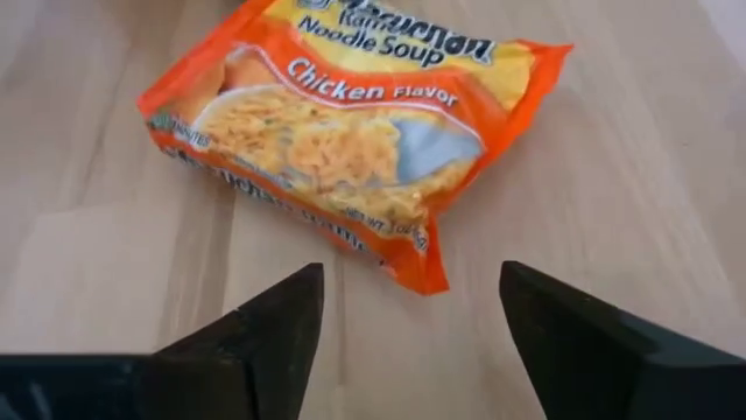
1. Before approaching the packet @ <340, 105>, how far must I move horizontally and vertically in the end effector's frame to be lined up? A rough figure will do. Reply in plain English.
The in-plane displacement from the gripper axis to the packet @ <340, 105> amounts to 0.02 m left and 0.04 m up.
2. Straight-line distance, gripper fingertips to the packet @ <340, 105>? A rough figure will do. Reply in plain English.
The packet @ <340, 105> lies roughly 0.07 m from the fingertips.
